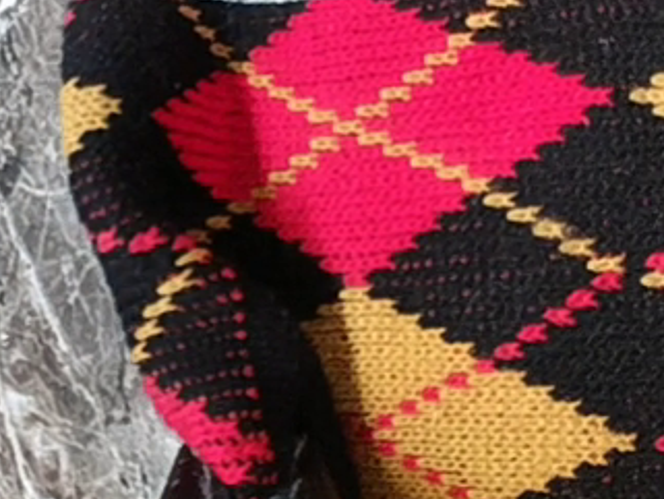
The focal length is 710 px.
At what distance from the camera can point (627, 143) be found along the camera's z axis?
7.3 centimetres

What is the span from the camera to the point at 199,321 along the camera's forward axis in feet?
0.255

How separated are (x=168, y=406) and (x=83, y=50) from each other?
44 mm

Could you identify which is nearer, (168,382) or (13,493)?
(168,382)

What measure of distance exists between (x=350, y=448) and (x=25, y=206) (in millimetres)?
72

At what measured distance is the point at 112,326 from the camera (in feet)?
0.363

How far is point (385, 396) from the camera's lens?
0.085 metres

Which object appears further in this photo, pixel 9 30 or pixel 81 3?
pixel 9 30

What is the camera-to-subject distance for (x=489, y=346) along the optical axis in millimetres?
80

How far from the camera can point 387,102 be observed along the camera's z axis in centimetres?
8.3

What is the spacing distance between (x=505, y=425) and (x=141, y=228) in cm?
4.8

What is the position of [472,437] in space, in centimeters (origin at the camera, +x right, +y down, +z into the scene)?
(1.7, 2.2, 8.1)

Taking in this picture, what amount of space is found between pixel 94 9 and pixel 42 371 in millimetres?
67

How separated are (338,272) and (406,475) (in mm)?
26

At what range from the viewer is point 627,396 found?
0.074 metres

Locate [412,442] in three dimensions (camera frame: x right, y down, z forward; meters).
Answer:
(0.010, 0.023, 0.083)

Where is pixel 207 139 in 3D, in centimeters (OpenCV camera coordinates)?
(-1.5, -1.4, 8.6)

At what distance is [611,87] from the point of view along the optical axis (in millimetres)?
74

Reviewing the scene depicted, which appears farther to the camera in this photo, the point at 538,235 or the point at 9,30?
the point at 9,30

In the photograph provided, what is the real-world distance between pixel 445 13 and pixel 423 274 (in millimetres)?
31

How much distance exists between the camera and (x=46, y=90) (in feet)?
0.380
